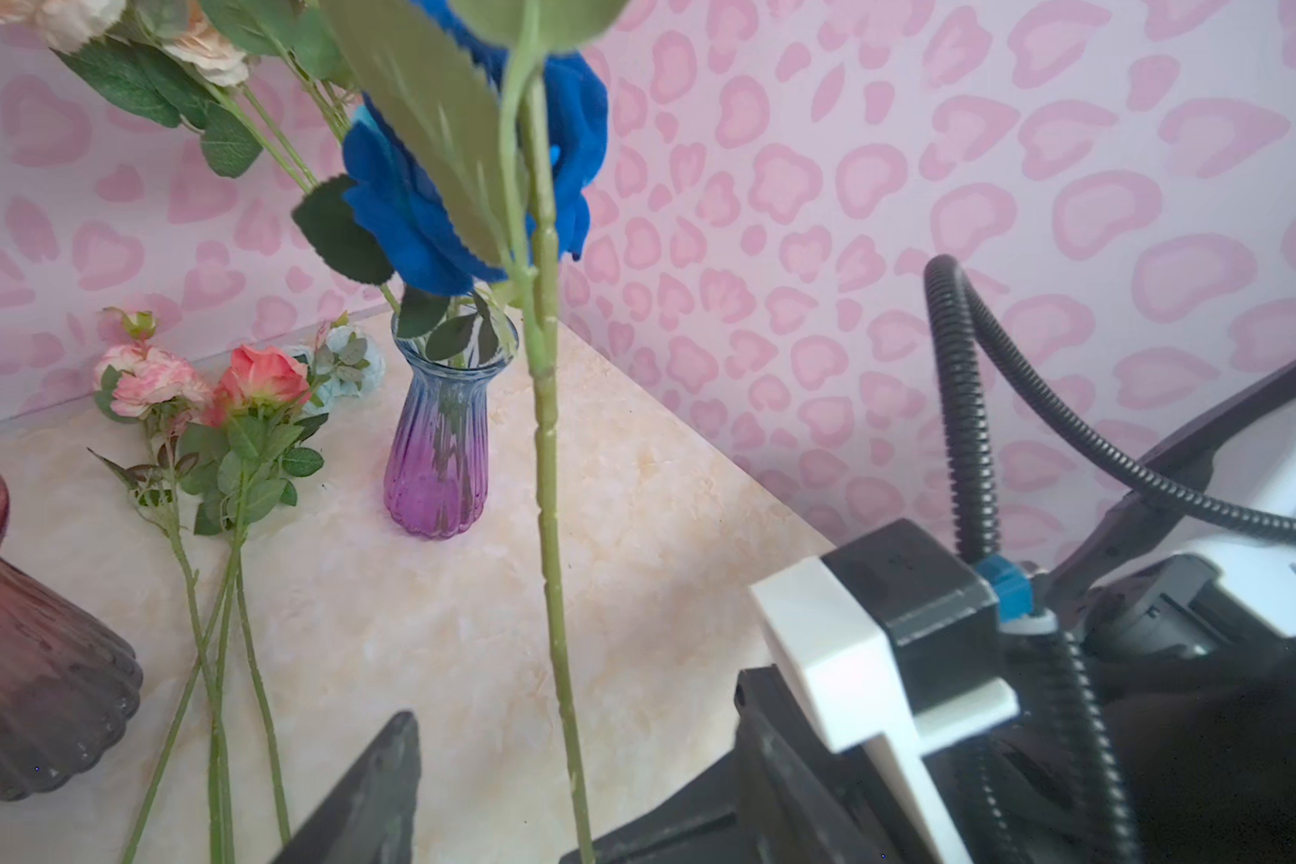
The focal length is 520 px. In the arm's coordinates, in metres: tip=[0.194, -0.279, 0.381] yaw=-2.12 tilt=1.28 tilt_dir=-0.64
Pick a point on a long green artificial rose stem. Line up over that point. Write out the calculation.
Long green artificial rose stem: at (279, 800)
Going straight down, the gripper lands: below the picture
Error right in the picture ≈ -0.108 m
Error up in the picture ≈ 0.073 m
Picture right, in the arm's axes = (cos(yaw), sin(yaw)) = (cos(-2.12), sin(-2.12)) = (-0.522, -0.853)
Picture up, in the arm's axes = (-sin(yaw), cos(yaw)) = (0.853, -0.522)
Move = error right × picture right + error up × picture up = -0.108 × (-0.522, -0.853) + 0.073 × (0.853, -0.522) = (0.119, 0.054) m
Goal = tip + move = (0.194, -0.279) + (0.119, 0.054) = (0.313, -0.225) m
Length of the move = √(0.119² + 0.054²) = 0.131 m
Lined up before the move (within 0.02 m)? 0.131 ≥ 0.02, so no
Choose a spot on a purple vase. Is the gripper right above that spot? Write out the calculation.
Purple vase: at (439, 449)
Going straight down, the gripper lands: below the picture
Error right in the picture ≈ -0.047 m
Error up in the picture ≈ 0.297 m
Picture right, in the arm's axes = (cos(yaw), sin(yaw)) = (cos(-2.12), sin(-2.12)) = (-0.522, -0.853)
Picture up, in the arm's axes = (-sin(yaw), cos(yaw)) = (0.853, -0.522)
Move = error right × picture right + error up × picture up = -0.047 × (-0.522, -0.853) + 0.297 × (0.853, -0.522) = (0.278, -0.115) m
Goal = tip + move = (0.194, -0.279) + (0.278, -0.115) = (0.472, -0.394) m
Length of the move = √(0.278² + (-0.115)²) = 0.301 m
Lined up (within 0.02 m)? 0.301 ≥ 0.02, so no
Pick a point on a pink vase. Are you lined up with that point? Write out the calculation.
Pink vase: at (1, 681)
Going straight down, the gripper lands: below the picture
Error right in the picture ≈ -0.246 m
Error up in the picture ≈ 0.091 m
Picture right, in the arm's axes = (cos(yaw), sin(yaw)) = (cos(-2.12), sin(-2.12)) = (-0.522, -0.853)
Picture up, in the arm's axes = (-sin(yaw), cos(yaw)) = (0.853, -0.522)
Move = error right × picture right + error up × picture up = -0.246 × (-0.522, -0.853) + 0.091 × (0.853, -0.522) = (0.206, 0.162) m
Goal = tip + move = (0.194, -0.279) + (0.206, 0.162) = (0.400, -0.117) m
Length of the move = √(0.206² + 0.162²) = 0.262 m
Lined up (within 0.02 m)? 0.262 ≥ 0.02, so no
